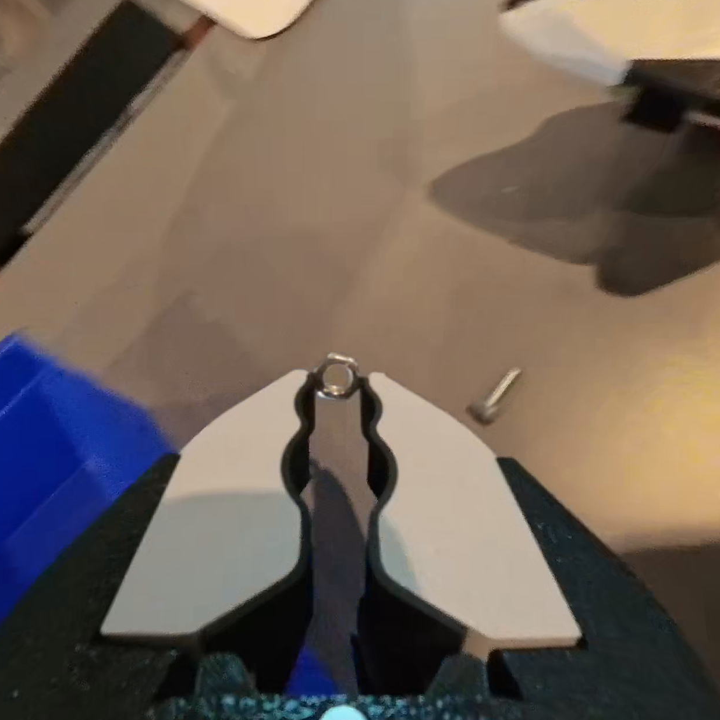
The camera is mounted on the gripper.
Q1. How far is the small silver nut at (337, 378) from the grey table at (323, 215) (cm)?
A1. 22 centimeters

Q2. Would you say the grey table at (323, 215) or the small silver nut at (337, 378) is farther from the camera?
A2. the grey table

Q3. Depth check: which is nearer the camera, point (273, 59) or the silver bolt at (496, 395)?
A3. the silver bolt at (496, 395)

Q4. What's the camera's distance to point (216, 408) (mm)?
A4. 305 millimeters

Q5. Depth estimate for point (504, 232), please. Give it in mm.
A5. 295 millimeters

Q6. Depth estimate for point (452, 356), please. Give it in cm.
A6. 28 centimeters

